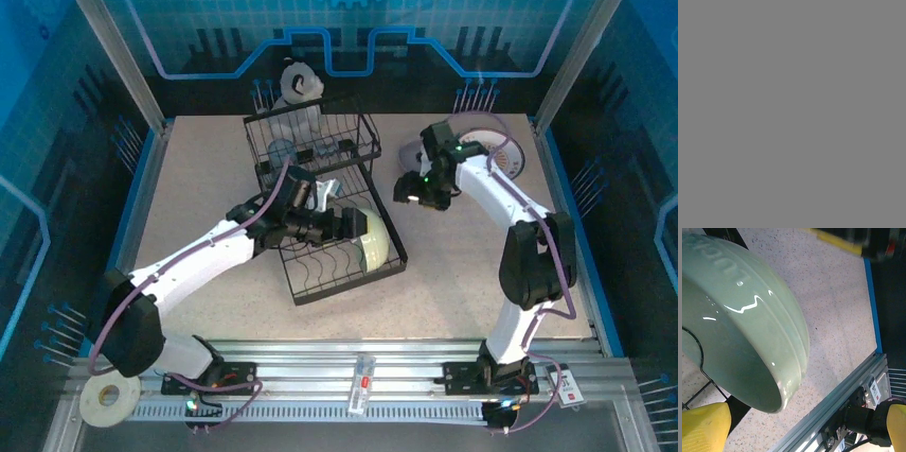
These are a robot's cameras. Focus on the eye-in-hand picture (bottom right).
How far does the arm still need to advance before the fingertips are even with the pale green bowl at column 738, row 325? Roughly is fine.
About 0.02 meters.
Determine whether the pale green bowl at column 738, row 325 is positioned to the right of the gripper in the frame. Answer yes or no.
no
